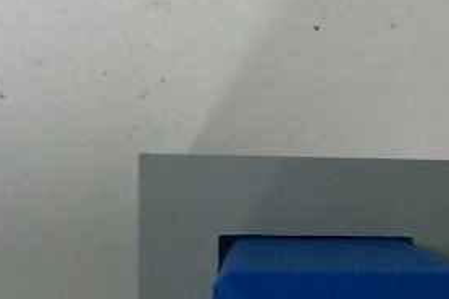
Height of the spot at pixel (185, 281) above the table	7.3 centimeters.
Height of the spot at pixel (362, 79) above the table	0.0 centimeters.
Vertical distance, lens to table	23.7 centimeters.
